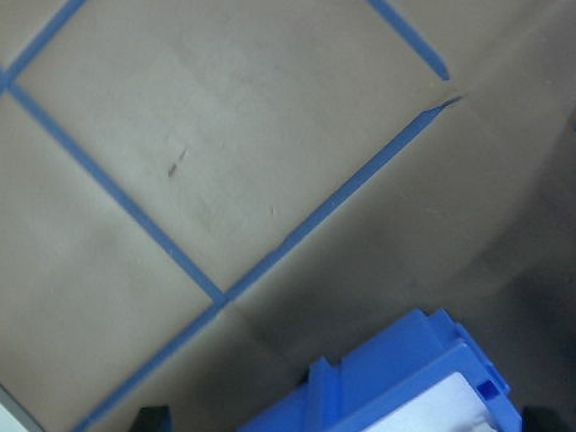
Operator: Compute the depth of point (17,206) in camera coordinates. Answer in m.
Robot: Roughly 0.437 m from the viewpoint.
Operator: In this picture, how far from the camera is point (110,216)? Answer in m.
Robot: Looks like 0.431 m.
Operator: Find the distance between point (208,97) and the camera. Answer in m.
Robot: It's roughly 0.417 m from the lens.
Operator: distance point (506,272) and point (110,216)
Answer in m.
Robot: Straight line: 0.296 m.
